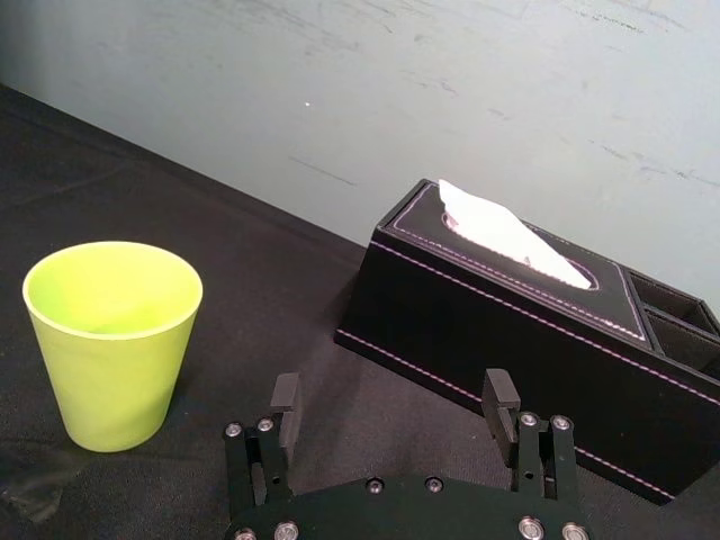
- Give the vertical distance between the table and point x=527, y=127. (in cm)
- around 12.7 centimetres
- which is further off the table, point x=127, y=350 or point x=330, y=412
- point x=127, y=350
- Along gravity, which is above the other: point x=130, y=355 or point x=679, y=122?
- point x=679, y=122
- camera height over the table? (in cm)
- around 20.7 centimetres
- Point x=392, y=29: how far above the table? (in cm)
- around 17.7 centimetres
